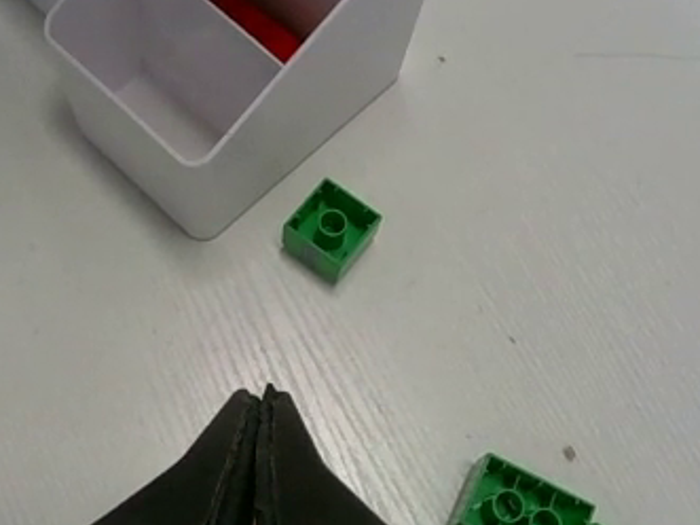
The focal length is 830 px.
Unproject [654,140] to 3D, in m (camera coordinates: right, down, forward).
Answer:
(0.154, -0.061, 0.435)

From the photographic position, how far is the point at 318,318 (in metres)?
0.37

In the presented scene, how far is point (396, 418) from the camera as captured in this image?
0.36 metres

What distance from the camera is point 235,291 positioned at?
1.226ft

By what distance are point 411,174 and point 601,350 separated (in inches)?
4.78

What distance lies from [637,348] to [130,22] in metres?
0.28

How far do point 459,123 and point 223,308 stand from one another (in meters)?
0.15

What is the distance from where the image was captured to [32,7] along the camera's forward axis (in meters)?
0.42

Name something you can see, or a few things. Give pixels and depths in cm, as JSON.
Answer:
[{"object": "small green brick", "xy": [333, 229], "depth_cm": 38.2}]

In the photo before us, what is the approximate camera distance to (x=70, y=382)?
347 mm

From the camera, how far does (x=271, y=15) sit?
38.9cm

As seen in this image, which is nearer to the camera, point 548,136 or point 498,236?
point 498,236

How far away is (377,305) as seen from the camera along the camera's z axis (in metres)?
0.38

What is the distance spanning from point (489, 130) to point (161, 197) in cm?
16.7

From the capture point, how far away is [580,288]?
15.56 inches

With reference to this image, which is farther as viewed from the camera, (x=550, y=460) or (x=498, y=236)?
(x=498, y=236)

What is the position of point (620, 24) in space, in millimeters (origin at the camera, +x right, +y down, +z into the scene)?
(145, -127, 463)

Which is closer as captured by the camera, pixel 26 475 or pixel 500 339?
pixel 26 475
